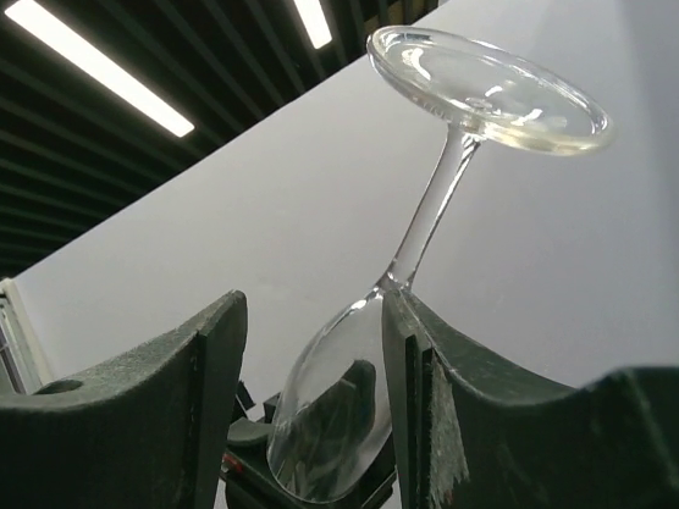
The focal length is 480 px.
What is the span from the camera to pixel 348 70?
2.258 feet

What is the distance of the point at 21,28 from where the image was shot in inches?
65.01

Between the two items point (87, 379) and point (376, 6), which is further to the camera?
point (376, 6)

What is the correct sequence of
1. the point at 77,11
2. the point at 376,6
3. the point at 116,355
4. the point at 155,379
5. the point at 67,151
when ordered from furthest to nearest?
the point at 376,6, the point at 67,151, the point at 77,11, the point at 116,355, the point at 155,379

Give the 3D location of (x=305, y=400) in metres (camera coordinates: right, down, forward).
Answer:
(-0.017, 0.073, 0.242)

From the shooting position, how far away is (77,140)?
236.0 cm

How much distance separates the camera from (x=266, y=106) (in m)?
2.884

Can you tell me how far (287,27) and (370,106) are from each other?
1.901m

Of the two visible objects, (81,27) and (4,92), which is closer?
(81,27)

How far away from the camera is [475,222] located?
0.627 metres

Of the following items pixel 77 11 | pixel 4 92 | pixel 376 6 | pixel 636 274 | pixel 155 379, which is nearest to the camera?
pixel 155 379

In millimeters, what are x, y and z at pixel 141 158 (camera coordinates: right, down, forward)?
(-1200, -584, 2884)

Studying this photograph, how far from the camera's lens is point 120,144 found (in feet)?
8.718

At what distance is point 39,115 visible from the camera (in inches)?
82.58

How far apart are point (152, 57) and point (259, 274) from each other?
183.9 centimetres

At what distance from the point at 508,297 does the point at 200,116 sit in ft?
8.067

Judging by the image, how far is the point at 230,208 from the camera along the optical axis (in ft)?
2.323

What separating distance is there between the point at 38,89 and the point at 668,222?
2.227m

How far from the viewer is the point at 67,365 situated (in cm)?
73.3

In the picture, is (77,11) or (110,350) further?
(77,11)

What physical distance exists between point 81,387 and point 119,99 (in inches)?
98.19

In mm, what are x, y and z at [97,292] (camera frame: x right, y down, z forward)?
(-373, 58, 738)

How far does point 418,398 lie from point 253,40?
2478mm
